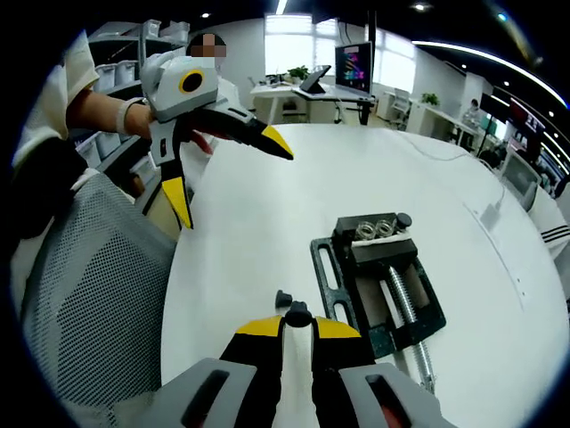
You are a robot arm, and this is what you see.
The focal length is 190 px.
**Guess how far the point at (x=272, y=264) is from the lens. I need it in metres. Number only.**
0.21

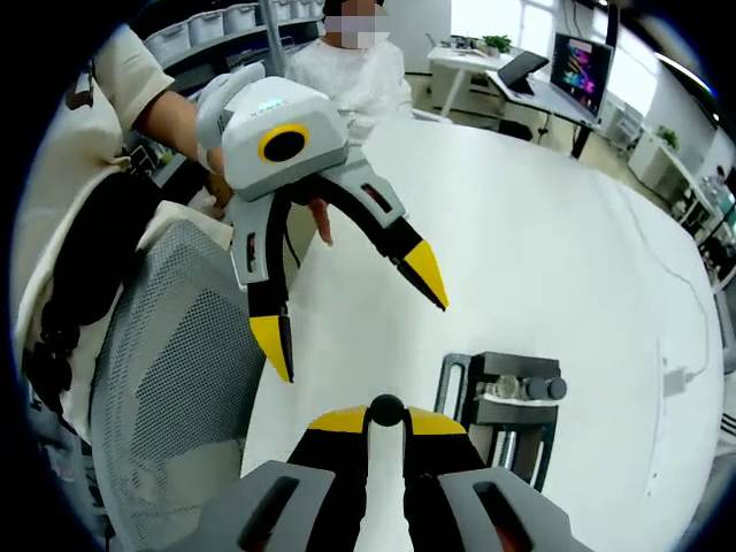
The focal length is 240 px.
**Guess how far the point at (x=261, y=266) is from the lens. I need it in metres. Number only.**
0.13

